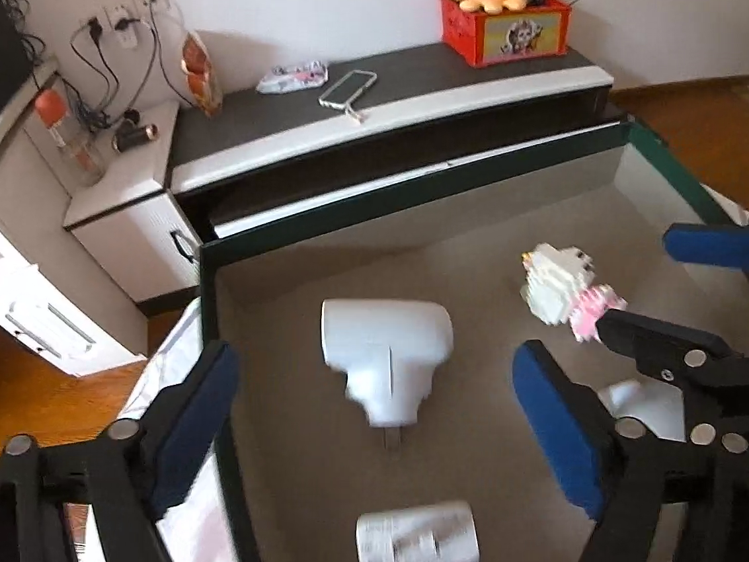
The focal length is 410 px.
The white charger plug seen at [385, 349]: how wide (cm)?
5 cm
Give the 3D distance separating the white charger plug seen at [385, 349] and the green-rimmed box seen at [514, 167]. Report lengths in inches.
5 in
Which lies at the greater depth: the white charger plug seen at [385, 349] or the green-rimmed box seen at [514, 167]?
the green-rimmed box
